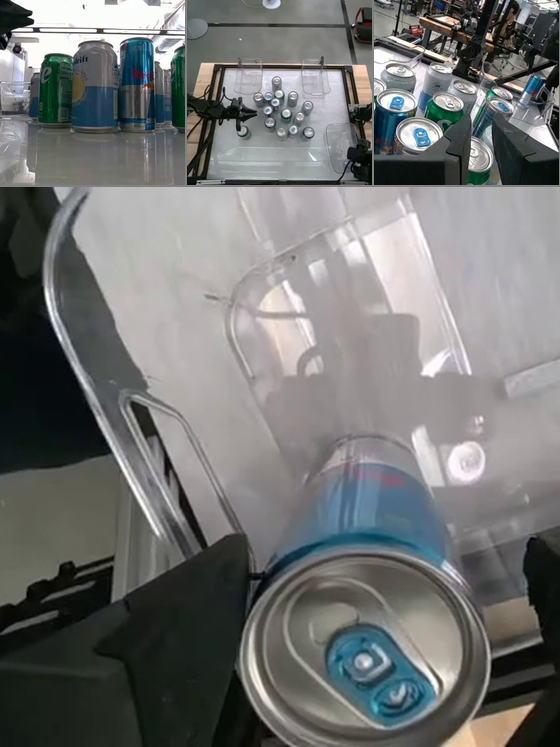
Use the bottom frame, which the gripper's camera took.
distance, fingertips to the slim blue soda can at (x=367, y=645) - 0.020 meters
